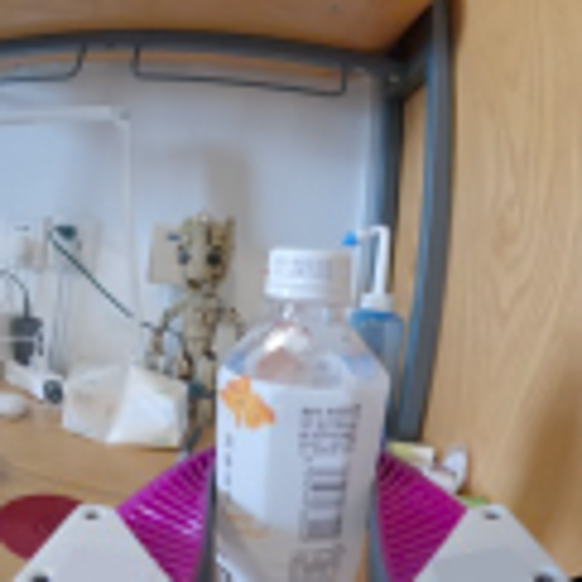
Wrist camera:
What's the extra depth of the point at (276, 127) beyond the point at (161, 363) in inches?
4.4 inches
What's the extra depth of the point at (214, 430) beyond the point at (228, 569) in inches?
13.9 inches
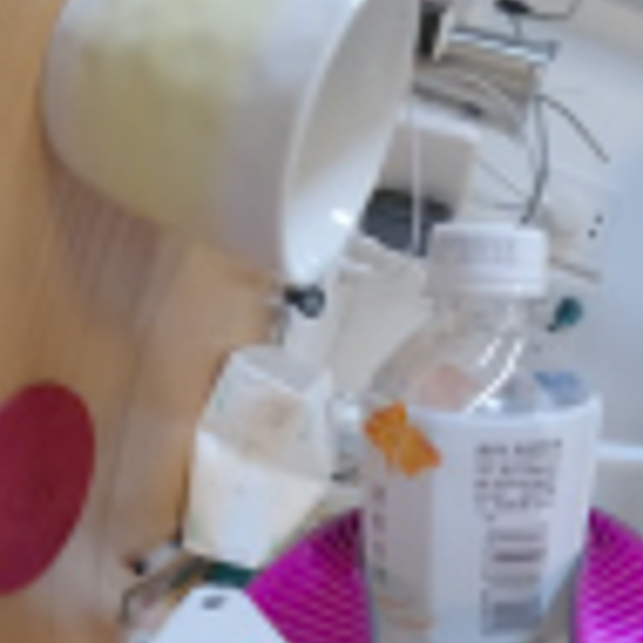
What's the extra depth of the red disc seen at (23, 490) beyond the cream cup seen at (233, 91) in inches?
2.9 inches
